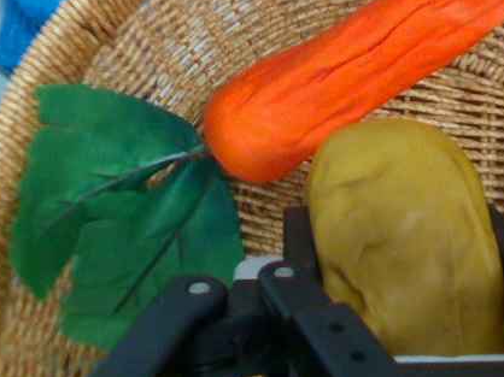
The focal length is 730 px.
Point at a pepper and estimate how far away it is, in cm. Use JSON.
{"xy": [396, 200], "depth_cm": 16.1}
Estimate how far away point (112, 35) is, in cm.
26.0
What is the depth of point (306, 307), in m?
0.129
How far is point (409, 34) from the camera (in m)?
0.235
